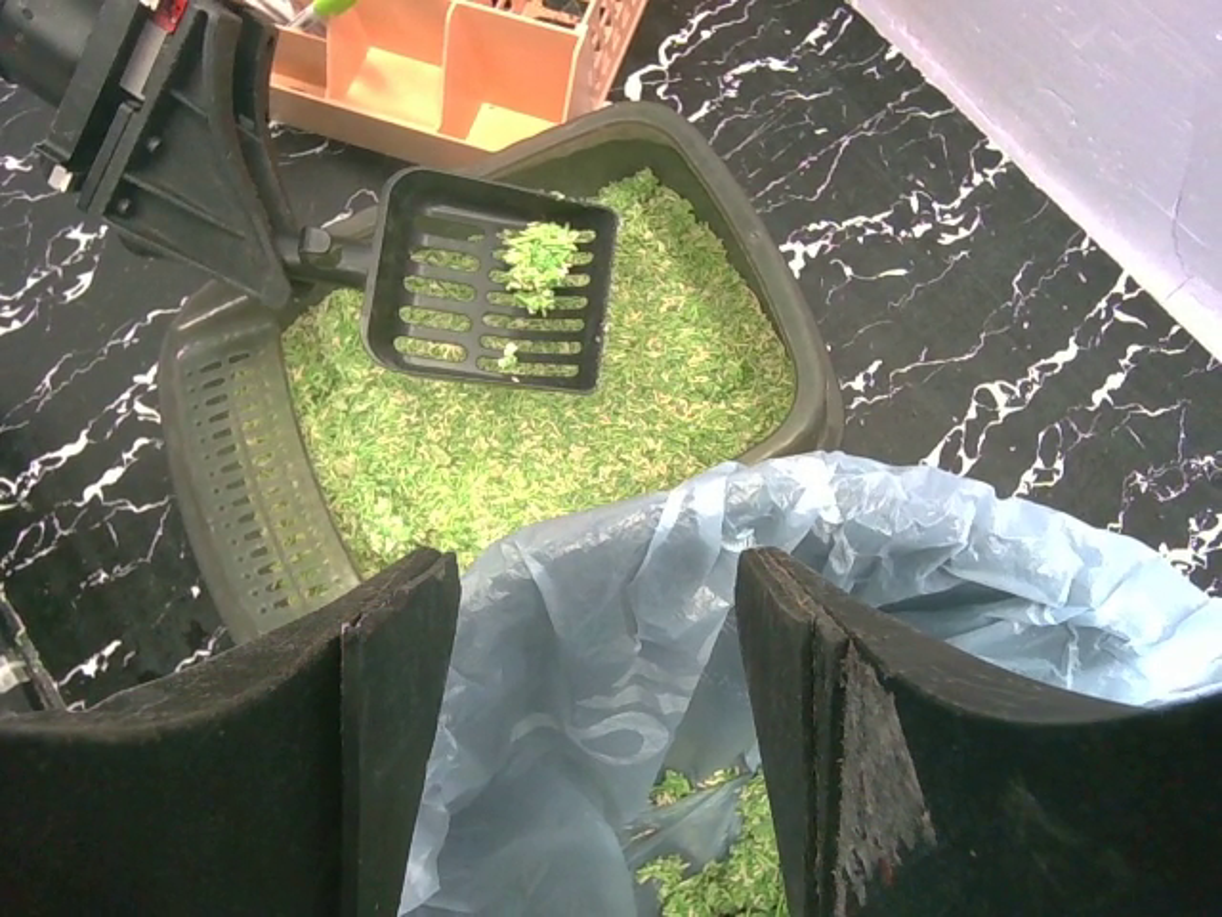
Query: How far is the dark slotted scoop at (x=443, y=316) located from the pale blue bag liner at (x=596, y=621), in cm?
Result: About 22.3 cm apart.
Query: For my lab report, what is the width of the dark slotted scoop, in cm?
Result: Looks like 11.2 cm.
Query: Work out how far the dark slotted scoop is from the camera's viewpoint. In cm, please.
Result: About 37.1 cm.
